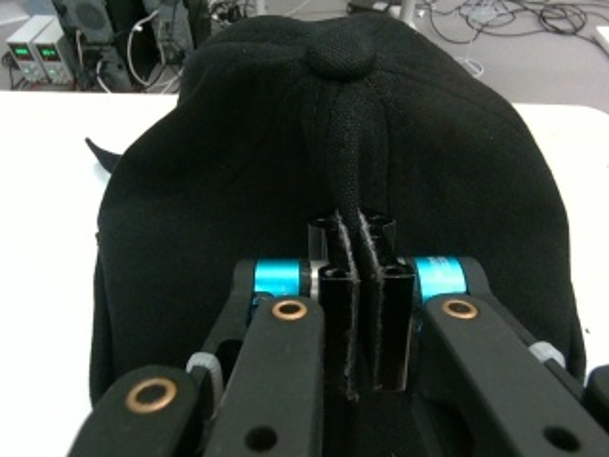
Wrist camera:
Q: Identify the one closer to the camera: the point at [40, 185] or the point at [463, 336].
A: point at [463, 336]
Q: Which of the two, the point at [573, 99] or the point at [579, 195], is further from the camera?
A: point at [573, 99]
Q: the depth at the point at [292, 278] in mm? Digits only.
A: 86
Q: How far from the camera would you say the point at [484, 218] is in mm? Digits only.
A: 125
Q: What's the camera depth reading for the point at [472, 351] in mm? Digits only.
A: 62
Q: how far is it the point at [463, 336] to the point at [292, 278]
(Unit: mm) Digits only.
A: 35
